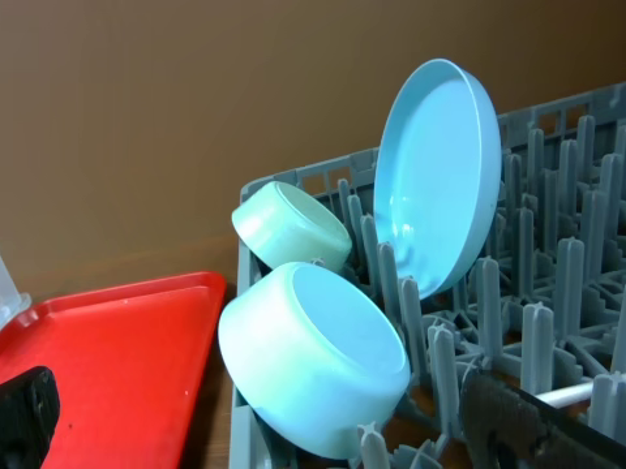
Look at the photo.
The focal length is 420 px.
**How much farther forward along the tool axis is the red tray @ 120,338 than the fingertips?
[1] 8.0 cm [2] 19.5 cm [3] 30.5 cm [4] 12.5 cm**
3

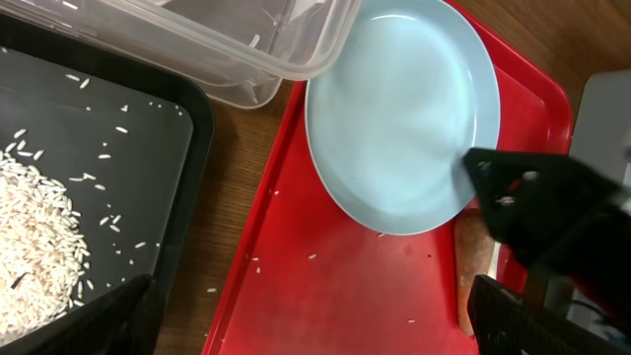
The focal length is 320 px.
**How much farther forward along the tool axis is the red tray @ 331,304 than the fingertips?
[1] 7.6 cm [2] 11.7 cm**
2

